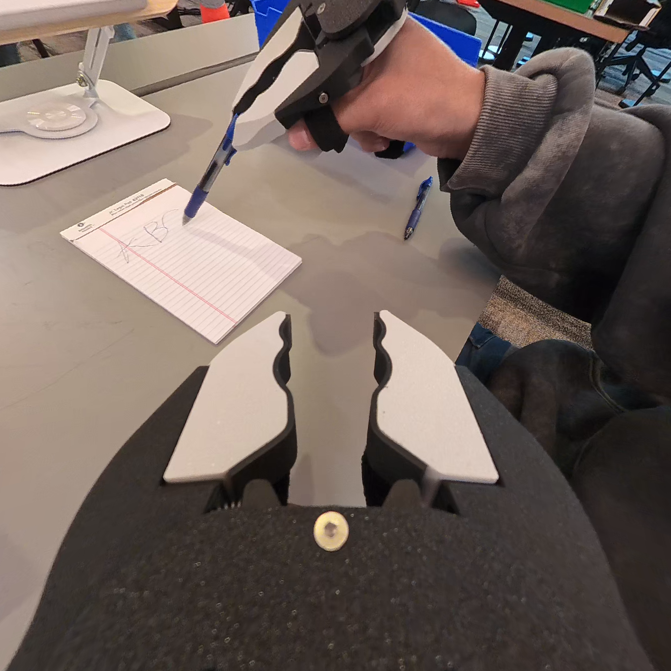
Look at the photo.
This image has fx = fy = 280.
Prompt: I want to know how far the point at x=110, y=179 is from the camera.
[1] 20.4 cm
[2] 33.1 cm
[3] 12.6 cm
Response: 2

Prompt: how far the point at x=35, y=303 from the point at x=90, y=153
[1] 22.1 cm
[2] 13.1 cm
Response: 1

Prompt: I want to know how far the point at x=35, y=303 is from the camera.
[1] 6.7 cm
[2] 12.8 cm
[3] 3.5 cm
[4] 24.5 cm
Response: 4

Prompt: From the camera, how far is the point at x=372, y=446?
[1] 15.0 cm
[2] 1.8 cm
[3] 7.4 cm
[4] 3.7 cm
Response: 3

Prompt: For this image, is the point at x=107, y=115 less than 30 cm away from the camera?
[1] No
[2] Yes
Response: 1

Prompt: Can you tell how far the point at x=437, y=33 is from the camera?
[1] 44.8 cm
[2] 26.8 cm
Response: 1

